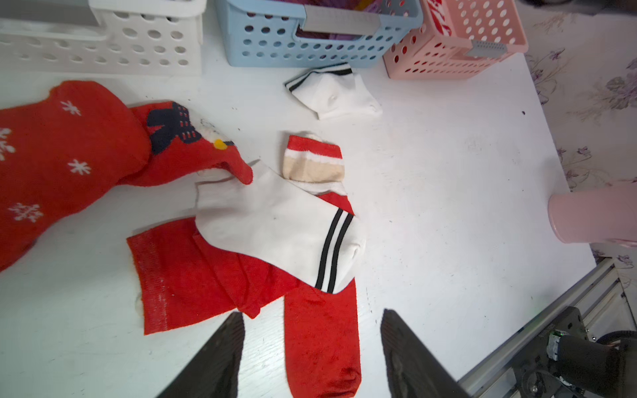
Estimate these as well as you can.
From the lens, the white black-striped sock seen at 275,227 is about 212 mm away.
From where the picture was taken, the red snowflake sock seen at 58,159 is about 154 mm away.
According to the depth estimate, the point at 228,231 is 192 mm from the camera.
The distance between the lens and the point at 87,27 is 140 mm.
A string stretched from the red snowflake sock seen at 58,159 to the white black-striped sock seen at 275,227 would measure 160 mm.
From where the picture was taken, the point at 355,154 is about 280 mm away.
